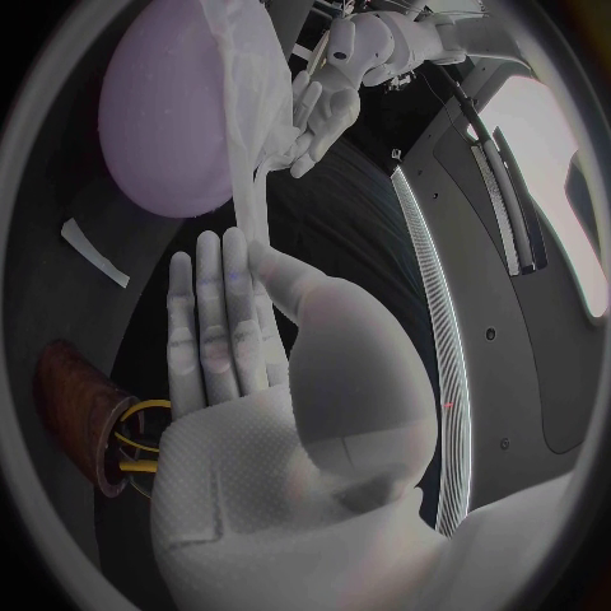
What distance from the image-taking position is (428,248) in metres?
1.37

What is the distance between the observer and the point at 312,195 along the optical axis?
101.9 centimetres

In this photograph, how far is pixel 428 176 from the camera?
56.56 inches

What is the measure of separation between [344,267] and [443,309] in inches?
38.63

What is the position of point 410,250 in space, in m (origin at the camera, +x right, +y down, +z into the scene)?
(1.084, -0.430, 1.451)

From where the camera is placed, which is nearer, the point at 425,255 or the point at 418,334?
the point at 418,334

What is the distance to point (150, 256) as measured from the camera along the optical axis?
218 millimetres

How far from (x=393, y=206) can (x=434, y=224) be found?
19.36 inches

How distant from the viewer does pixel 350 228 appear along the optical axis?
107.6 cm

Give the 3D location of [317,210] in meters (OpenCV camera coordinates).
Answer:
(0.107, -0.460, 0.985)

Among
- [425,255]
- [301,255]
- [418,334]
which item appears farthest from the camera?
[425,255]

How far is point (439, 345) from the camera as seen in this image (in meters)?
1.09

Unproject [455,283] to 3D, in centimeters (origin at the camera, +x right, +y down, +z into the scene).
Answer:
(127.1, -14.2, 106.7)

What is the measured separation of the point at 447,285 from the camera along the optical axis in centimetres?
113.3

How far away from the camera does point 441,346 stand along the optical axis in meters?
1.07

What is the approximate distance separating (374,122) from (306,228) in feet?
6.54

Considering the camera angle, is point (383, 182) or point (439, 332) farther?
point (383, 182)

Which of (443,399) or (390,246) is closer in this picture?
(443,399)

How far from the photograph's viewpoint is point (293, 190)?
957 millimetres

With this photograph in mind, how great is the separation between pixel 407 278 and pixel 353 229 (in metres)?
0.59

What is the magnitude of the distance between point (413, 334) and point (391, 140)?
7.061 ft

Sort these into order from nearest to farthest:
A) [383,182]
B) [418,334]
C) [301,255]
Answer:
[301,255], [418,334], [383,182]

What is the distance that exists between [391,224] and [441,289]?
658mm
